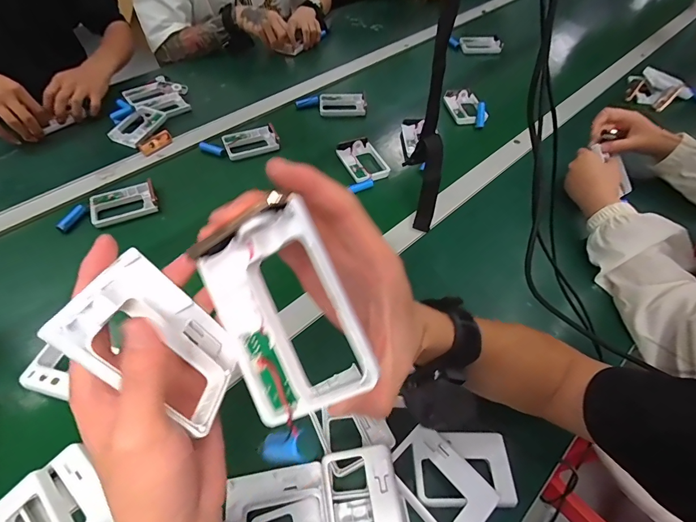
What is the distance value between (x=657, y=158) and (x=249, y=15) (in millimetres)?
919

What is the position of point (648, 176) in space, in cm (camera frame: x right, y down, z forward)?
(50.9, -14.3, 63.2)

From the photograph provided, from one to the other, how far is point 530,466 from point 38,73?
46.49 inches

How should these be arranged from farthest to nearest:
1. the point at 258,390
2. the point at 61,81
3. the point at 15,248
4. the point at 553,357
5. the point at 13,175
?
the point at 61,81 > the point at 13,175 > the point at 15,248 > the point at 553,357 > the point at 258,390

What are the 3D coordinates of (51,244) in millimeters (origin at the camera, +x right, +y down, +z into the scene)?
(-462, -26, 583)

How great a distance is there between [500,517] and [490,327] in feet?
0.60

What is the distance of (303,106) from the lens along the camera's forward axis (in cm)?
81.3

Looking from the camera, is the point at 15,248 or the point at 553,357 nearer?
the point at 553,357

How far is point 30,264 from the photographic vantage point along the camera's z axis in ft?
1.89

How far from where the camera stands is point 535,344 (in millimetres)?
351

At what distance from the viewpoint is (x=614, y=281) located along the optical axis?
0.49 m

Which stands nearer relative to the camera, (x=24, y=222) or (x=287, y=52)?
(x=24, y=222)

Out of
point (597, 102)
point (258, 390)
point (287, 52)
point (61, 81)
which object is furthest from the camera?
point (287, 52)

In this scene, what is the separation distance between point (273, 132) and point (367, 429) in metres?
0.57

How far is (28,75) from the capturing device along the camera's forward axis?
82.9cm

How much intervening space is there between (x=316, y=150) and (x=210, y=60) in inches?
16.25

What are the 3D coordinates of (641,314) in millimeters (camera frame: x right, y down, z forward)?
(354, 64, 451)

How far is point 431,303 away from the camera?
294 mm

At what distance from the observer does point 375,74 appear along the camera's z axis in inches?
30.48

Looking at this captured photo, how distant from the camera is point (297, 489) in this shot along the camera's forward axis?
35.9 centimetres

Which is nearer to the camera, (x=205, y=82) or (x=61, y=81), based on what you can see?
(x=61, y=81)

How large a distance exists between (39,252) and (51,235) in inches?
1.23

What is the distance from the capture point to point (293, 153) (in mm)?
856
